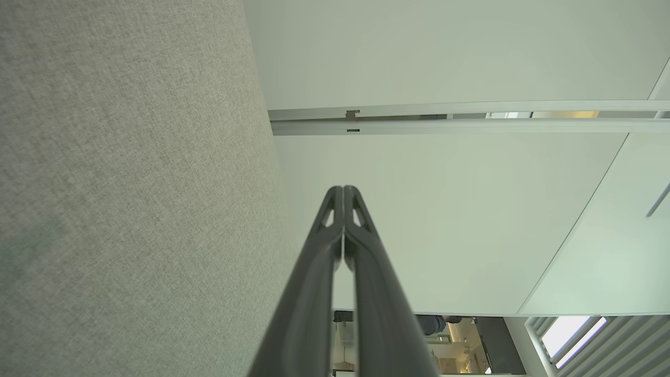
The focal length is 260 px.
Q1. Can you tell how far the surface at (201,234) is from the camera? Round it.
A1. It's about 0.22 meters away.

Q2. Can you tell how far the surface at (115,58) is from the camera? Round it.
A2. It's about 0.14 meters away.

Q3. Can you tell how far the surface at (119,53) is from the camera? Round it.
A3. It's about 0.15 meters away.

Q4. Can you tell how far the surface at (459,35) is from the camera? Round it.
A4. It's about 0.57 meters away.

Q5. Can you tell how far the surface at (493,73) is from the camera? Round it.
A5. It's about 0.61 meters away.

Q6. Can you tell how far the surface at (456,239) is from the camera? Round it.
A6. It's about 0.93 meters away.

